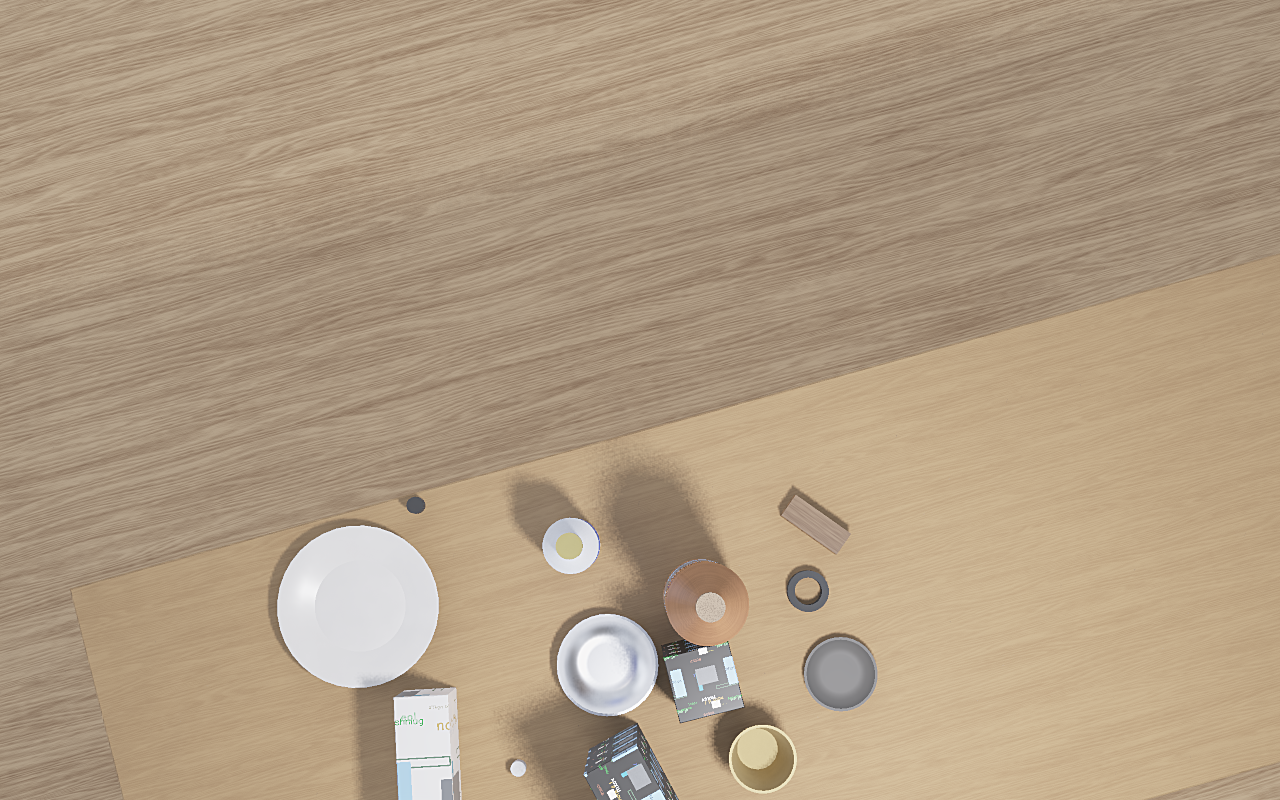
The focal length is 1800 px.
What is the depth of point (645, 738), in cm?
210.7
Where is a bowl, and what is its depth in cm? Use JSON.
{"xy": [840, 674], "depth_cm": 211.9}
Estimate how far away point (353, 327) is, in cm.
310.3
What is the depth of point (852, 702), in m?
2.109
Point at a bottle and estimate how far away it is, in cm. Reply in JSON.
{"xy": [705, 602], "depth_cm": 181.9}
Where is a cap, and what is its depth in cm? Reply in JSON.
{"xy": [415, 505], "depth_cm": 211.4}
